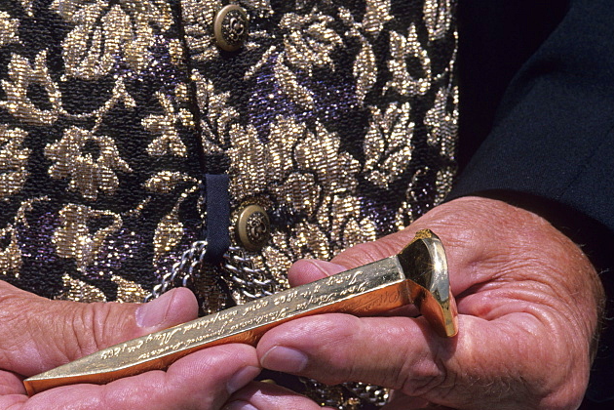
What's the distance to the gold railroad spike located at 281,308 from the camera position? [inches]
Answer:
13.9 inches
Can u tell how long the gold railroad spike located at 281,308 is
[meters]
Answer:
0.143 meters
